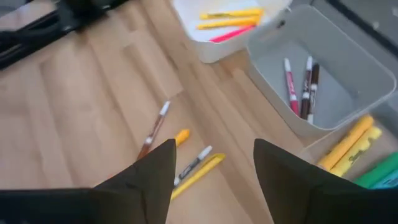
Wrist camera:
Which direction along each gripper axis, and how far, to get the fingertips on the white bin at (x=218, y=45) (metres)? 0.027 m right, 0.042 m up, 0.285 m forward.
the grey bin at (x=348, y=69) less than 0.5 m from the end effector fingertips Yep.
